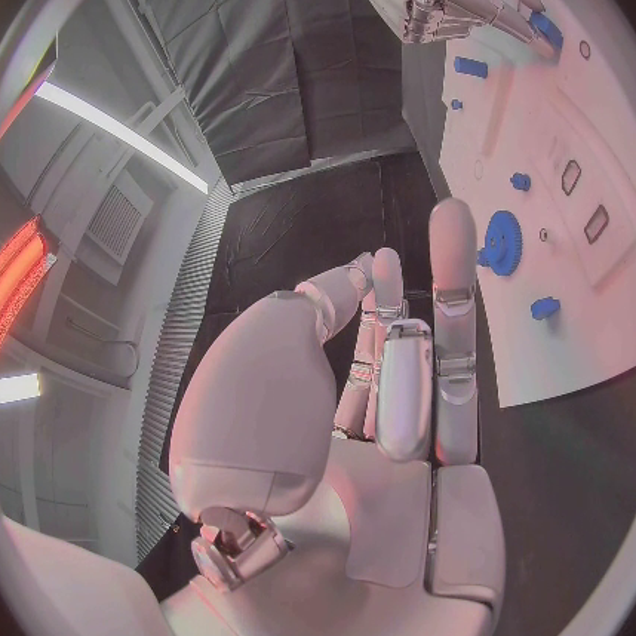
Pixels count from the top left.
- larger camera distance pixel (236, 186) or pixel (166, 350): Pixel (236, 186).
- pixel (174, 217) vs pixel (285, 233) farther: Pixel (174, 217).
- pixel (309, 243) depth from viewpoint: 96.0cm.
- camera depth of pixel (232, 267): 111.8cm.
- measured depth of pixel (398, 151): 97.8cm.
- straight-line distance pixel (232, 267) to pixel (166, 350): 71.3cm.
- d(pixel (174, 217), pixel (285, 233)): 165.3cm.
